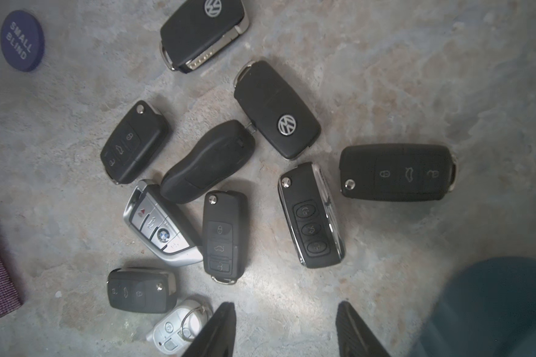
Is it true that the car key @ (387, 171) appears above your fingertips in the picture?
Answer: Yes.
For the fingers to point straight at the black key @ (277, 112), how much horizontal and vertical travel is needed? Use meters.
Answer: Left: 0.006m, up: 0.071m.
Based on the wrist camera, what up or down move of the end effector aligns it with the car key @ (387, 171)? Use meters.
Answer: Up: 0.042m.
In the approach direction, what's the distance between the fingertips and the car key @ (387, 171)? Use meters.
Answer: 0.059m.
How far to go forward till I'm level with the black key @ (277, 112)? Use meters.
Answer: 0.088m.
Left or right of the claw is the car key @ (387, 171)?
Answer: Right.
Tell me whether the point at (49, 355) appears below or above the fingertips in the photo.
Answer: Below.
